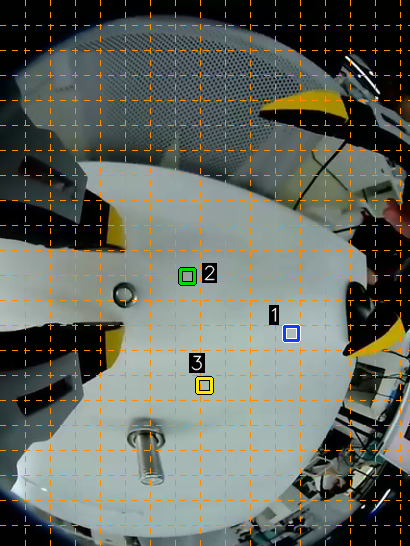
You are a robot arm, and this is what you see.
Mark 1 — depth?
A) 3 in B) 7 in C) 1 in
B)
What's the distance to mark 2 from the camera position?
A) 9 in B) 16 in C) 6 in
C)
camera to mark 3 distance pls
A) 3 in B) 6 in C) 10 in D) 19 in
B)
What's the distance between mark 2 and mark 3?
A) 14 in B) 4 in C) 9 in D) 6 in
B)
